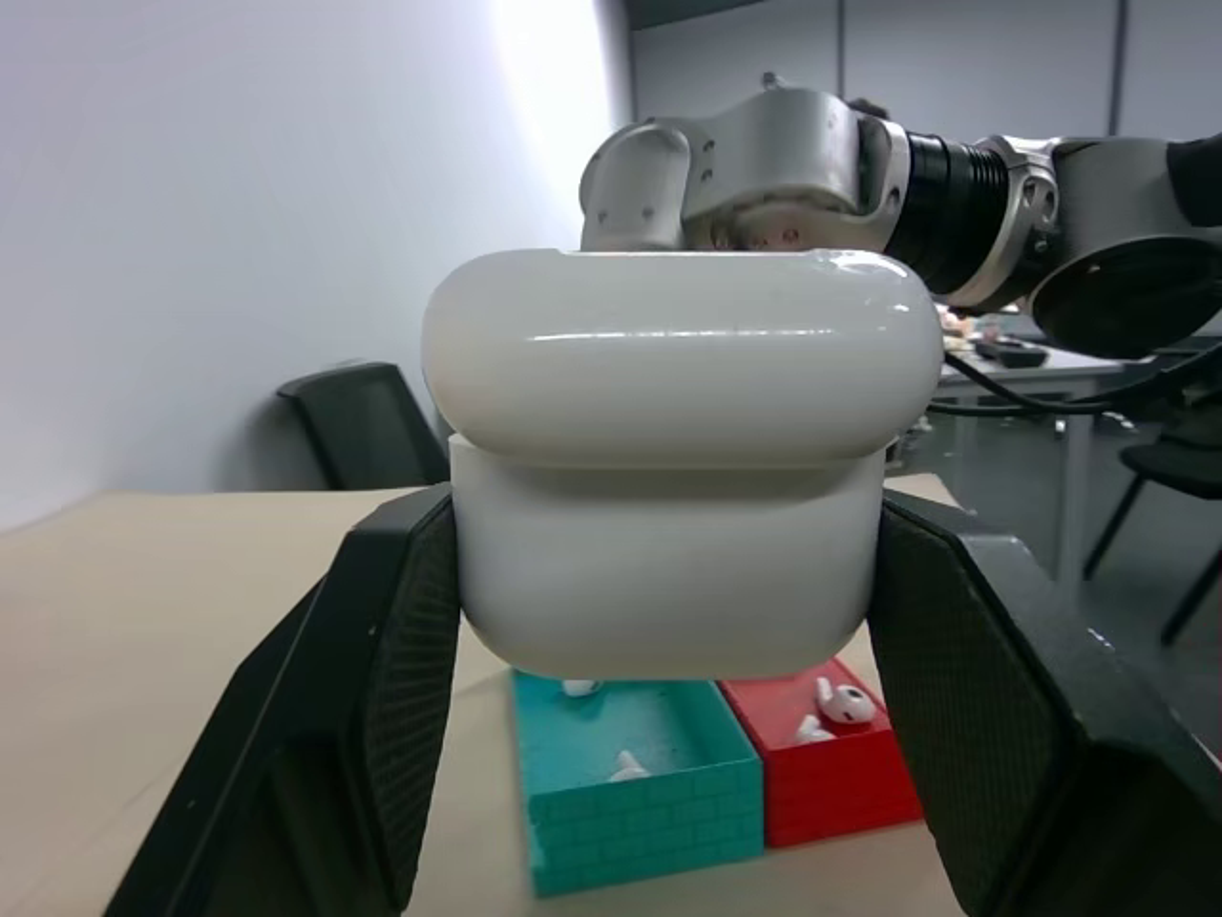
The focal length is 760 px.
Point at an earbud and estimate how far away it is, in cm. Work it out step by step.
Position in the image: (846, 705)
Endpoints: (817, 695), (875, 713)
Apparent span = √((875 − 817)² + (713 − 695)²) = 61 px
Real span ≈ 2.5 cm
Depth = focal length × real span ÷ apparent span = 760 × 2.5 ÷ 61 = 31.1 cm
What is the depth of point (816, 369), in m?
0.074
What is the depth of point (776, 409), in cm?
7.5
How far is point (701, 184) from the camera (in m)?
0.258
